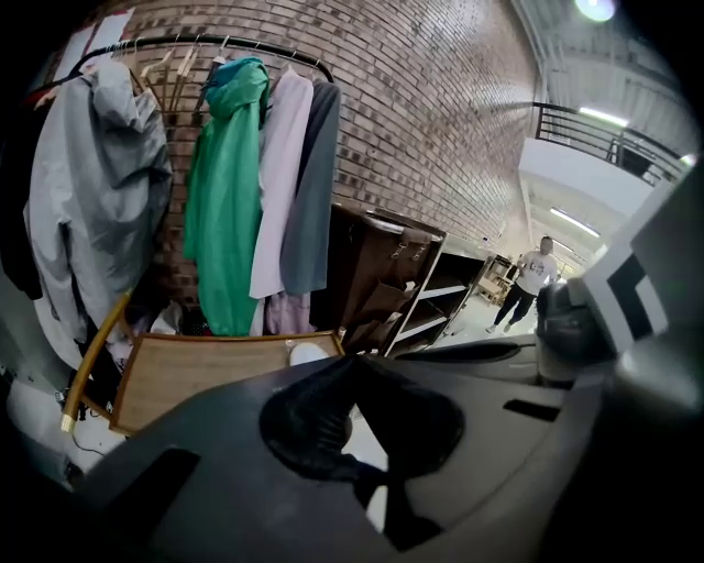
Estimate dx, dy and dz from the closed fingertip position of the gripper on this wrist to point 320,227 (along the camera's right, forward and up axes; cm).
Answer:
(-8.6, 25.9, 17.0)

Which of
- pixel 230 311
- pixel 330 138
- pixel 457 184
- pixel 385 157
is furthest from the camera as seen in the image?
pixel 457 184

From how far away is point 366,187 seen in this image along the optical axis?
861mm

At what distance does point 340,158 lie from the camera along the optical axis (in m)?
0.71

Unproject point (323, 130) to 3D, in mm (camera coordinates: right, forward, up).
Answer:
(-63, 272, 303)

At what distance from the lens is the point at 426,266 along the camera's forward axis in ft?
2.05

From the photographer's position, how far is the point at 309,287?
1.403 ft

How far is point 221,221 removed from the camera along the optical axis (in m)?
0.28

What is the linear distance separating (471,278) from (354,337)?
1.01m

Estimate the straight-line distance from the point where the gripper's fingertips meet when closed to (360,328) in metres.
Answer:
0.54

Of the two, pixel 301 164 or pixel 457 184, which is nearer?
pixel 301 164

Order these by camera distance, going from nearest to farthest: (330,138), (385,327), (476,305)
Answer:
(330,138)
(385,327)
(476,305)

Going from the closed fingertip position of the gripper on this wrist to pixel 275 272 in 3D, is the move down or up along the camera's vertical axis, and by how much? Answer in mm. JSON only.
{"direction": "up", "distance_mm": 67}

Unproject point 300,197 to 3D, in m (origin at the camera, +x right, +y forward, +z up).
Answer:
(-0.116, 0.328, 0.173)

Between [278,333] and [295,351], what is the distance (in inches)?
6.74

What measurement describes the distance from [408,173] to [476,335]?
2395 millimetres

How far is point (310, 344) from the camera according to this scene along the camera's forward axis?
486 millimetres

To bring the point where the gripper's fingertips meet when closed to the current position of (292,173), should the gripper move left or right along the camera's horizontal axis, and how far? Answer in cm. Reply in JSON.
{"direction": "left", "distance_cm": 13.7}

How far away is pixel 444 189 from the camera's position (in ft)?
3.84

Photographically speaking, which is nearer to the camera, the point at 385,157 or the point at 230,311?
the point at 230,311

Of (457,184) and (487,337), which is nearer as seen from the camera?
(457,184)

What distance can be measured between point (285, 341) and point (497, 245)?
3940 millimetres

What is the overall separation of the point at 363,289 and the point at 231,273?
0.39 m

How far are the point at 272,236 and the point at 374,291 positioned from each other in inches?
13.29

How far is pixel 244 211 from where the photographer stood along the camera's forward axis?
11.68 inches

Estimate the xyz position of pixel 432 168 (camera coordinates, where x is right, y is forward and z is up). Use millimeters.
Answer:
(559, 1000, 780)

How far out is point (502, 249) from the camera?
3.06 m
